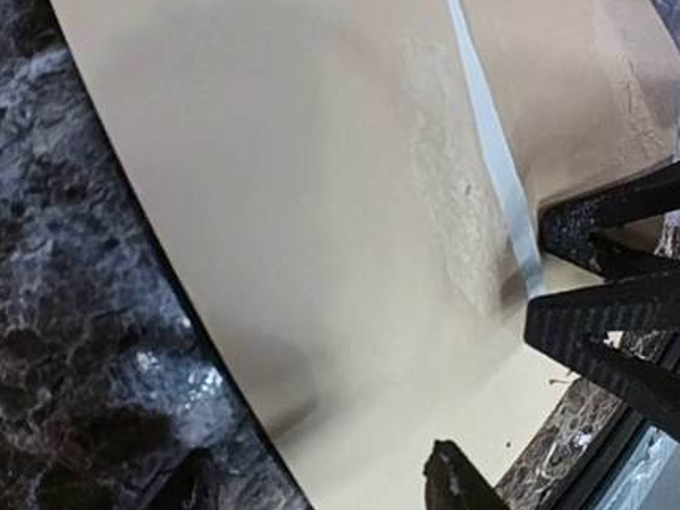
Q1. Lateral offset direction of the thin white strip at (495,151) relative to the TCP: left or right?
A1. right

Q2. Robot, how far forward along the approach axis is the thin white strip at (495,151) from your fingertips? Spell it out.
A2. three inches

